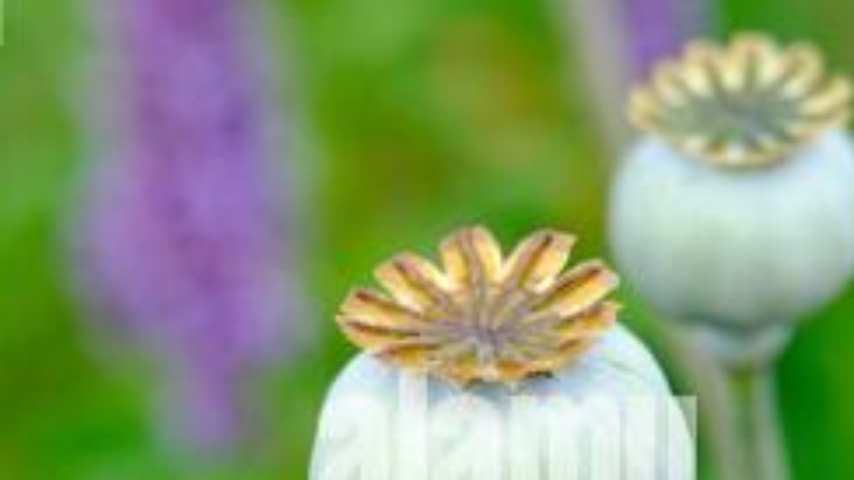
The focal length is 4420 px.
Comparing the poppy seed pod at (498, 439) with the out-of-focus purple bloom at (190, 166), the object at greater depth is the out-of-focus purple bloom.
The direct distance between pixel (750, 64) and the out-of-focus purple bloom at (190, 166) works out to 38 cm.
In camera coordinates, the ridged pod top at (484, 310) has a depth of 48 cm.
